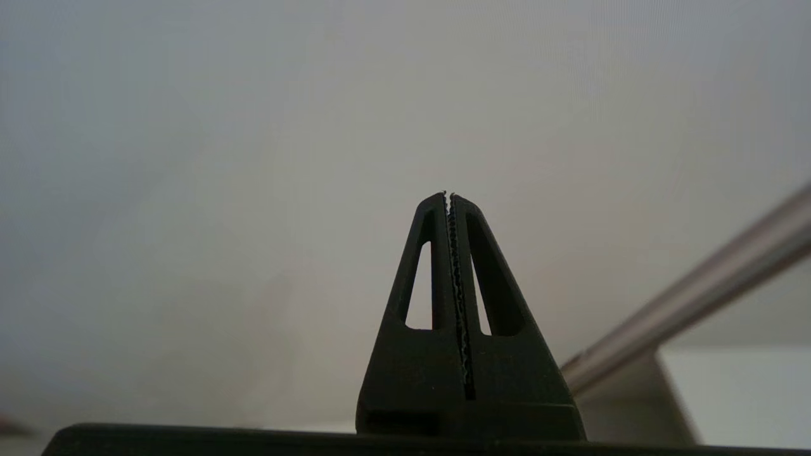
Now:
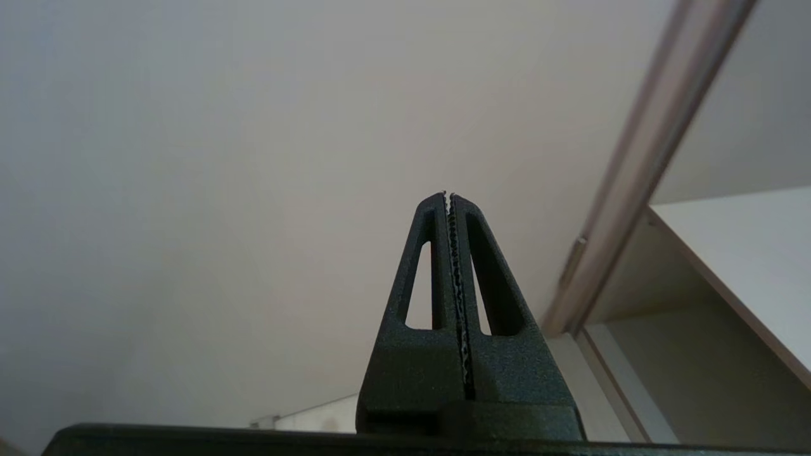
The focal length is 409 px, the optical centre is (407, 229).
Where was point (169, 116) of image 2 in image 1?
[227, 275]
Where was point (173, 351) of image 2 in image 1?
[167, 412]
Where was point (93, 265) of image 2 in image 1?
[105, 361]
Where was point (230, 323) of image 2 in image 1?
[232, 398]
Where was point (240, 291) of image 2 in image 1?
[251, 380]
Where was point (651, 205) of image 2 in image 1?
[657, 351]
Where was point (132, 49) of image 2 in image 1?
[206, 230]
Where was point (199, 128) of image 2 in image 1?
[256, 285]
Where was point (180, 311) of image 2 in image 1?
[185, 390]
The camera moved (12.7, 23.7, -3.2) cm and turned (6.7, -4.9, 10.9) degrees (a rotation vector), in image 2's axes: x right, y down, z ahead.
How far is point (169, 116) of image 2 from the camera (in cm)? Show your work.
Match in image 1: (227, 275)
Lens distortion: small
Corrected for the turn = (227, 275) rotated by (-6.7, 4.9, -10.9) degrees = (280, 352)
Shift in y = 352 - 116 = 236 px
Pixels from centre = 352 - 229 = 123 px
Depth = (focal length × move down - pixels from centre × move ahead) / shift = (409 × 23.7 - 123 × (-3.2)) / 236 = (9693.3 - (-393.6)) / 236 = 10086.9 / 236 = 42.7 cm
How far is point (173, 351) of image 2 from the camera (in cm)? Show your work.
Match in image 1: (167, 412)
Lens distortion: small
Corrected for the turn = (167, 412) rotated by (-6.7, 4.9, -10.9) degrees = (241, 504)
Shift in y = 504 - 351 = 153 px
Pixels from centre = 504 - 229 = 275 px
Depth = (focal length × move down - pixels from centre × move ahead) / shift = (409 × 23.7 - 275 × (-3.2)) / 153 = (9693.3 - (-880)) / 153 = 10573.3 / 153 = 69.1 cm
